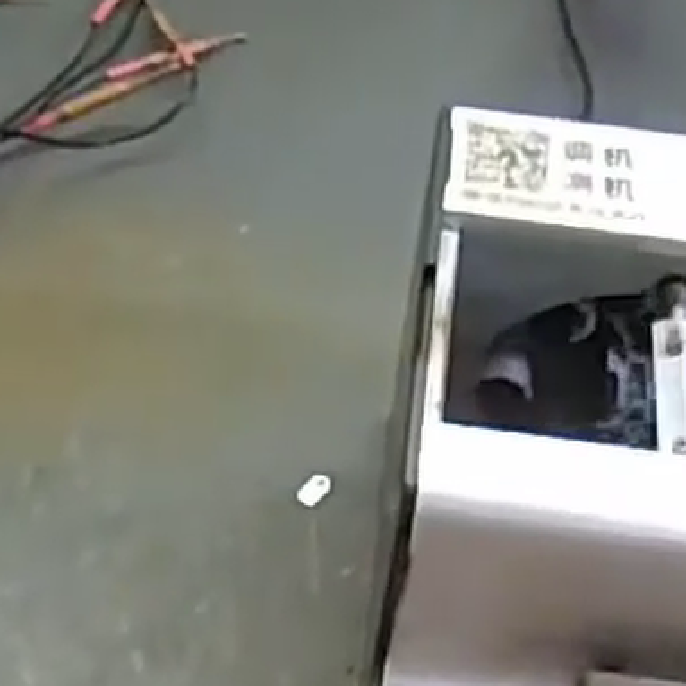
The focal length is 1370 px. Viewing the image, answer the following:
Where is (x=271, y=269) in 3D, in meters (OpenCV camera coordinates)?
(-0.026, -0.027, 0.493)

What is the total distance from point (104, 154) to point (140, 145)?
0.014 meters

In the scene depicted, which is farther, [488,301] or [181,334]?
[181,334]

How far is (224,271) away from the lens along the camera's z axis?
1.617 ft

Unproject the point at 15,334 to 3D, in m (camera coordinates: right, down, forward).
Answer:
(-0.113, -0.003, 0.474)

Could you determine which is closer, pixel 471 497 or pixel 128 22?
pixel 471 497

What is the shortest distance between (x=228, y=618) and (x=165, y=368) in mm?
93

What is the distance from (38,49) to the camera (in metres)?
0.546

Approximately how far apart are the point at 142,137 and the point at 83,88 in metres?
0.032

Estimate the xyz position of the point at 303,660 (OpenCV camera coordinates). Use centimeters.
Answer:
(-1.2, 9.2, 41.1)

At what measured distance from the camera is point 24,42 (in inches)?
21.57

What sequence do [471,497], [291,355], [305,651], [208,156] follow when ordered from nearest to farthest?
[471,497] → [305,651] → [291,355] → [208,156]

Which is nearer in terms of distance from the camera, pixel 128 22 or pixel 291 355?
pixel 291 355

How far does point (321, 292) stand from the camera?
485 mm

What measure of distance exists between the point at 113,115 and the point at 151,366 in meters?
0.111

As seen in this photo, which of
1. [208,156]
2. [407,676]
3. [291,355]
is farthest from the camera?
[208,156]

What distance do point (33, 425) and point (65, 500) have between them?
1.19 inches

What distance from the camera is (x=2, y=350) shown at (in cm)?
46.9

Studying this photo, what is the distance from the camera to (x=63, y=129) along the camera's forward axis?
1.692ft

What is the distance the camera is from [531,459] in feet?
0.946

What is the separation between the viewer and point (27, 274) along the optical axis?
487 millimetres

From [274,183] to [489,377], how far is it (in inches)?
6.32

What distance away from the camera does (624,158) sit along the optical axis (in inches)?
13.40
